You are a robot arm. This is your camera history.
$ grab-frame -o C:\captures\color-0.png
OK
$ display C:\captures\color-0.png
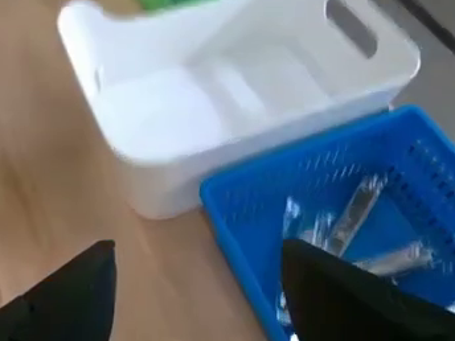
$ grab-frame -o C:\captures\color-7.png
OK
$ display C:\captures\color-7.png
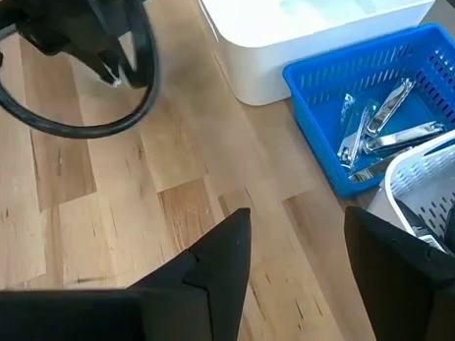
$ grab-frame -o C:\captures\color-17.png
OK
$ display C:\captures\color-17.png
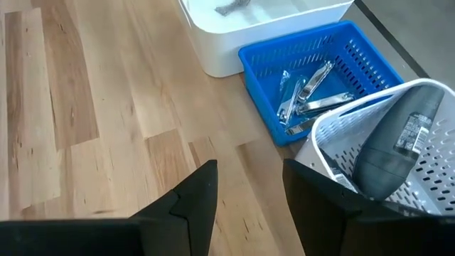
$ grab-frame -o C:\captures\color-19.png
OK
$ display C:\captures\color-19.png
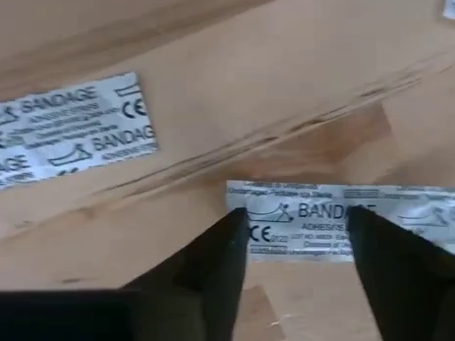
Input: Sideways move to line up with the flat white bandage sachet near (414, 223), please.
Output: Right by 4.0 centimetres.
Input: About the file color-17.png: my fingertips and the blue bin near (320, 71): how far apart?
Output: ~23.3 centimetres.
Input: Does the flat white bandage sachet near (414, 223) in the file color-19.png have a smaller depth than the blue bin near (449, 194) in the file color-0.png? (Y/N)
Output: Y.
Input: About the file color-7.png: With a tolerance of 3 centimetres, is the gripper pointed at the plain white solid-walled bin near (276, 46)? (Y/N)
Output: N.
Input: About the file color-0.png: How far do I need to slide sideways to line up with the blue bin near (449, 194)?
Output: Right by 16.0 centimetres.
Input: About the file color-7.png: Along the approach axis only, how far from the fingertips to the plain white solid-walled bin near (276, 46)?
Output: ~15.2 centimetres.
